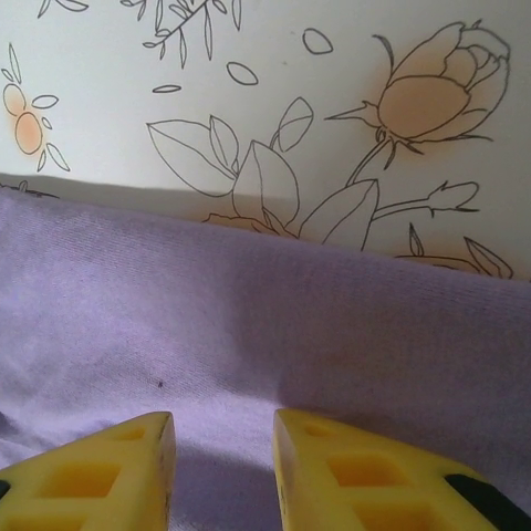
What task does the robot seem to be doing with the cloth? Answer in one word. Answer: Folding
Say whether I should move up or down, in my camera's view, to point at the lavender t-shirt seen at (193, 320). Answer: up
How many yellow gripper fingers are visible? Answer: Two fingers
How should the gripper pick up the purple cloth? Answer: Pinch an edge and lift gently
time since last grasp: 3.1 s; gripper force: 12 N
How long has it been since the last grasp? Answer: 3.1 s
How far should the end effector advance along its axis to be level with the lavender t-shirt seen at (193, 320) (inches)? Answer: 0.7
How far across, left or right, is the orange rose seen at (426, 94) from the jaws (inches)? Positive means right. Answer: +1.3
